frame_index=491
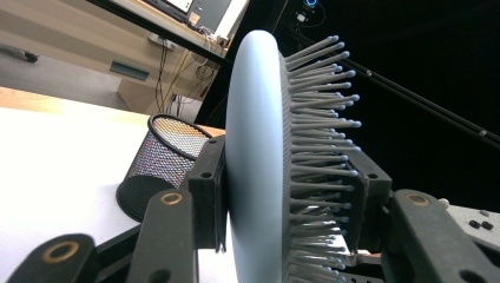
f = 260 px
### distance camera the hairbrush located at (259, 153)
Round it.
Approx. 3 inches.

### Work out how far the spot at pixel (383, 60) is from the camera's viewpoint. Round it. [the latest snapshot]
Approx. 47 inches.

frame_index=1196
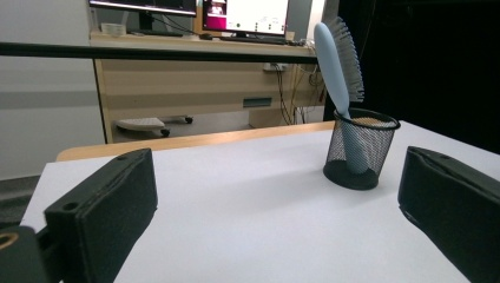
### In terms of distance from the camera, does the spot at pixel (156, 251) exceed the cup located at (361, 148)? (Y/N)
N.

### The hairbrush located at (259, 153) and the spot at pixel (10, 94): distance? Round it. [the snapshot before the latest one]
Approx. 18 inches.

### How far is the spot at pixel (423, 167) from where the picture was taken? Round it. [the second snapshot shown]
Approx. 3 inches.

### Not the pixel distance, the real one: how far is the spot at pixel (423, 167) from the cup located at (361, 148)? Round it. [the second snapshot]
Approx. 11 inches.

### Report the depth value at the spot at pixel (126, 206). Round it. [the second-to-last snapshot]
Approx. 11 inches.

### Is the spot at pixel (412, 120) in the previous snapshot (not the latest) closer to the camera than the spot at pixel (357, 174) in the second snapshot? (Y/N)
N.

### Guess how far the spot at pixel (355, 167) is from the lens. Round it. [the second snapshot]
Approx. 14 inches.

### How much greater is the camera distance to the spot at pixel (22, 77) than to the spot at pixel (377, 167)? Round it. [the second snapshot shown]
Approx. 29 inches.

